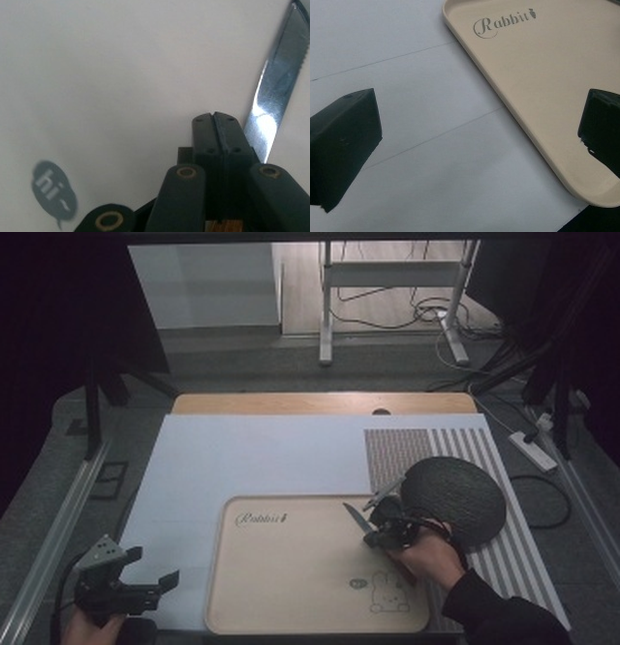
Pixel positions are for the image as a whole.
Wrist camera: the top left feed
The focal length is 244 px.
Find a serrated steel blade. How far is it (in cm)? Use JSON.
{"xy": [280, 80], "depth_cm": 11.1}
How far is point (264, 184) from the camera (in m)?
0.07
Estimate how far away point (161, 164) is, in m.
0.11
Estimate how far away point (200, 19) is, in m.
0.12
